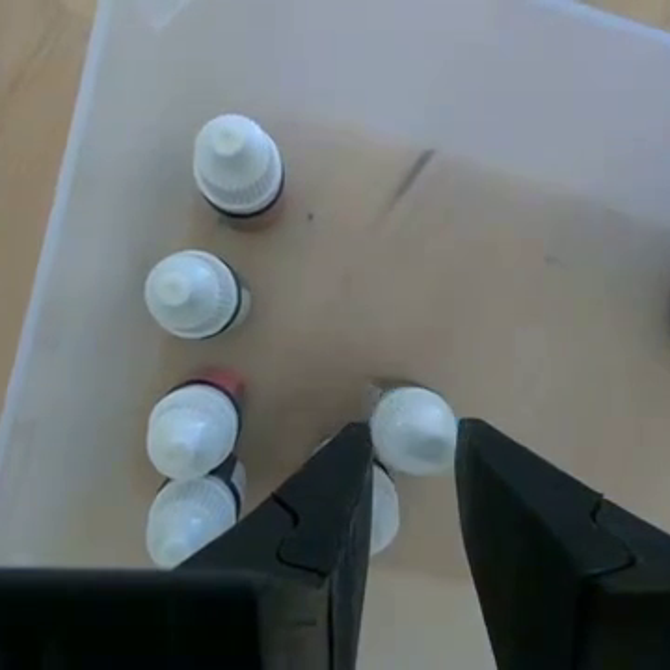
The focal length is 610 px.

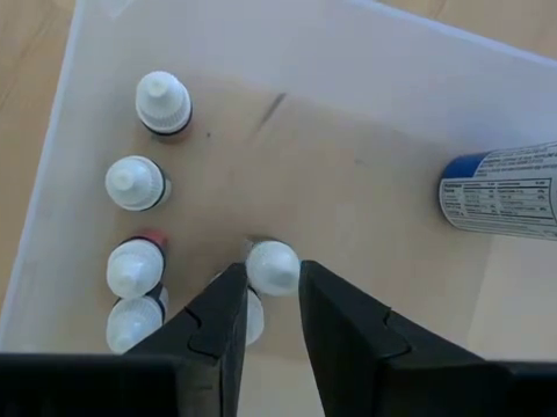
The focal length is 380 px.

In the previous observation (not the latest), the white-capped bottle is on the left.
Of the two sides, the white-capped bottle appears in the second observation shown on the left.
